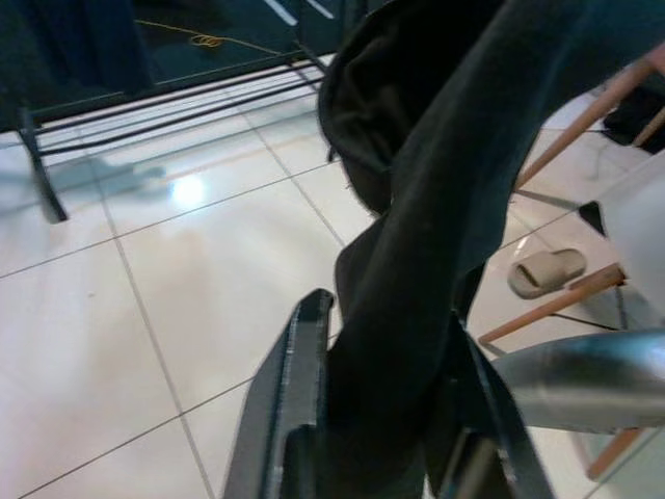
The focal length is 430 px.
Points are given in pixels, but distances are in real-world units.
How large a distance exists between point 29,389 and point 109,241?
1.234ft

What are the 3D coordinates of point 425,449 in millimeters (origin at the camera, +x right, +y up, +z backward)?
(15, -34, -71)

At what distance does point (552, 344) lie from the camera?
1.519 feet

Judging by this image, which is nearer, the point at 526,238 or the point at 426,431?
the point at 426,431

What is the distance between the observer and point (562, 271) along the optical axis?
1.060 metres

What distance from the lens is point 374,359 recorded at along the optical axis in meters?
0.071

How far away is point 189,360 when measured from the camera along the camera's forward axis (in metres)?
0.889

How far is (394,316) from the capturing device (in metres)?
0.069

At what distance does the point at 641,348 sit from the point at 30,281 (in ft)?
3.672

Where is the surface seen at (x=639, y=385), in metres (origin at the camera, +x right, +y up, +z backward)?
(0.271, -0.123, -0.377)

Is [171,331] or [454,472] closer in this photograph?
[454,472]

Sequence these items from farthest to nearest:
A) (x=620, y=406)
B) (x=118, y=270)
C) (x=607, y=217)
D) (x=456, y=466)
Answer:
(x=118, y=270)
(x=607, y=217)
(x=620, y=406)
(x=456, y=466)

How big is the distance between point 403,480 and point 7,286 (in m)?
1.129

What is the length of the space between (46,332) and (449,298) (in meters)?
1.039

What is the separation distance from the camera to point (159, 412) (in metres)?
0.820

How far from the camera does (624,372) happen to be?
1.273 ft

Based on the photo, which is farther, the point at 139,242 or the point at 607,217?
the point at 139,242

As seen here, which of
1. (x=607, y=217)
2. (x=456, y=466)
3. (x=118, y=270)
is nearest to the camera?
(x=456, y=466)

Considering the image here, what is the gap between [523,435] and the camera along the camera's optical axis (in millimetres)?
64

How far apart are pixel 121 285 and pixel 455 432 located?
41.36 inches

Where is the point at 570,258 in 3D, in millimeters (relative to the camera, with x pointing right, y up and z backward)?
(608, -27, -1095)

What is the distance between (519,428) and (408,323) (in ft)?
0.075

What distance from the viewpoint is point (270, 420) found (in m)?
0.063
